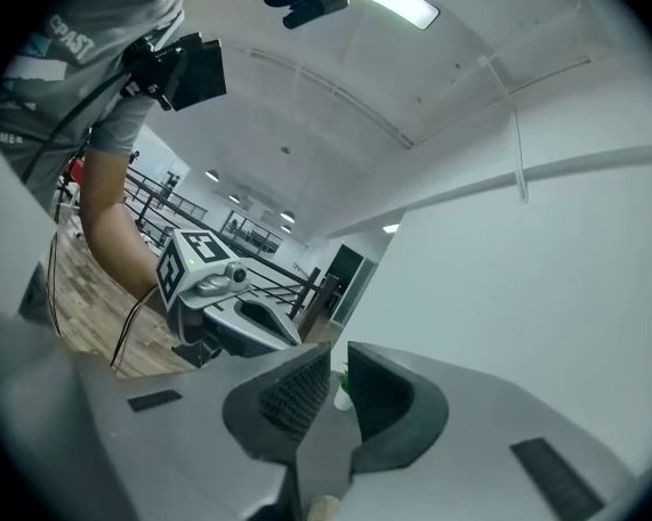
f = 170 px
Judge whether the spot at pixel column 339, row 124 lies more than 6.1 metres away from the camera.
no

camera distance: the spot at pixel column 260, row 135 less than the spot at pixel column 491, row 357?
no

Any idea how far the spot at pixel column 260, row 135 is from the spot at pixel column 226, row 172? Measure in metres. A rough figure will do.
Estimated: 3.8 metres.

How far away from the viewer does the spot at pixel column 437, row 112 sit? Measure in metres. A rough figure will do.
The spot at pixel column 437, row 112 sits about 1.5 metres away.

